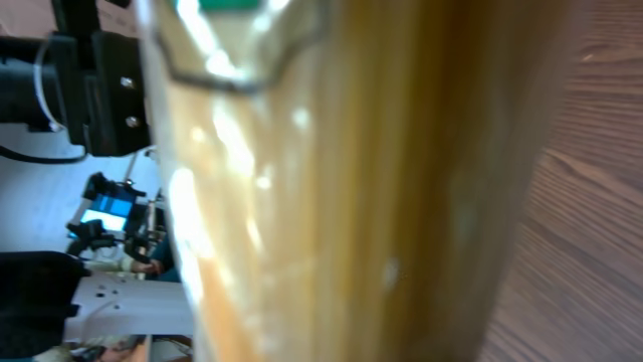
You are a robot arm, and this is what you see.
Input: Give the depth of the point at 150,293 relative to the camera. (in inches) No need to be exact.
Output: ~15 in
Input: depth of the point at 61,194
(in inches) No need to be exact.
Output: ~105 in
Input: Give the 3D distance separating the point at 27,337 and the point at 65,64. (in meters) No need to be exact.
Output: ~0.30 m
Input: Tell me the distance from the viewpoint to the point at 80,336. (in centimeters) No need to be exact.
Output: ~34 cm
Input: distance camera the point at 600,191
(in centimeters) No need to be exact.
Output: ~30 cm
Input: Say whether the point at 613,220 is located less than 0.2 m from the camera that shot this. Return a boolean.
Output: false
